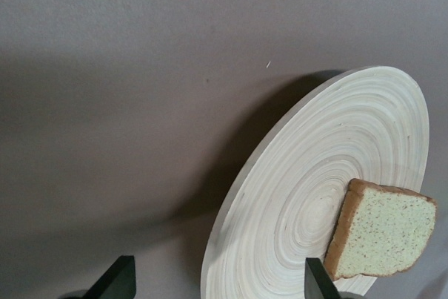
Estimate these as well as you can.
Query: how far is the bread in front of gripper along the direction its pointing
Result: 152 millimeters or so.
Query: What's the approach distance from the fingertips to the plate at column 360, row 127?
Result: 111 millimeters along the approach axis.
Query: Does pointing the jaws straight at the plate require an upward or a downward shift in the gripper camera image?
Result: Shift up.
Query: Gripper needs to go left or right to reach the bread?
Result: Easy: right.
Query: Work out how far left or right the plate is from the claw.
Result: About 124 millimeters to the right, I think.
